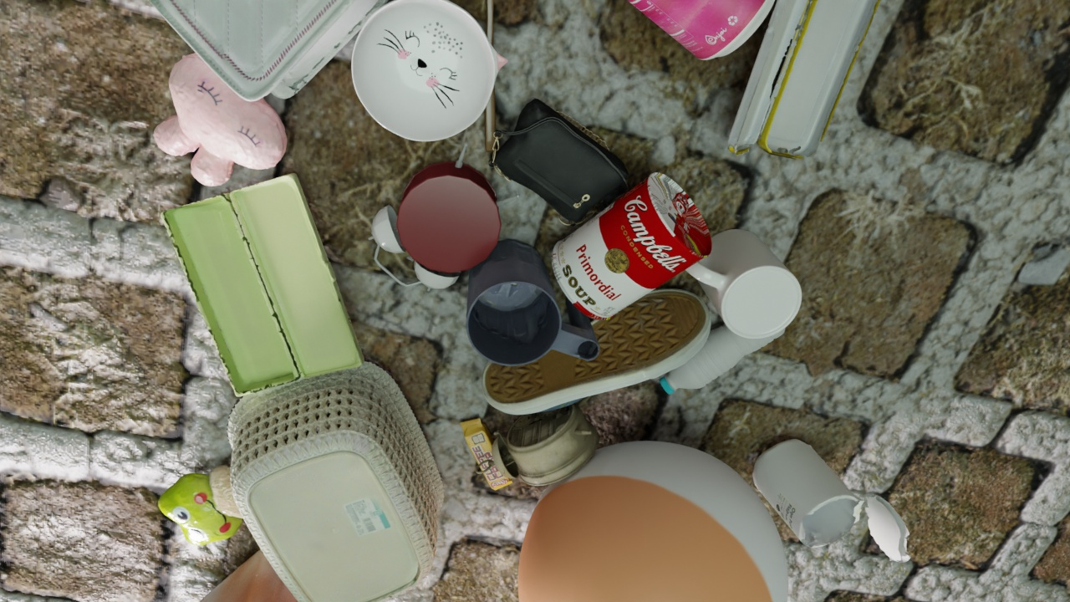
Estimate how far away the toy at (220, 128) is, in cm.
64.7
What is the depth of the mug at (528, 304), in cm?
71.4
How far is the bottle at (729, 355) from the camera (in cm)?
78.7
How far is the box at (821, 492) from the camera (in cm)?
82.0
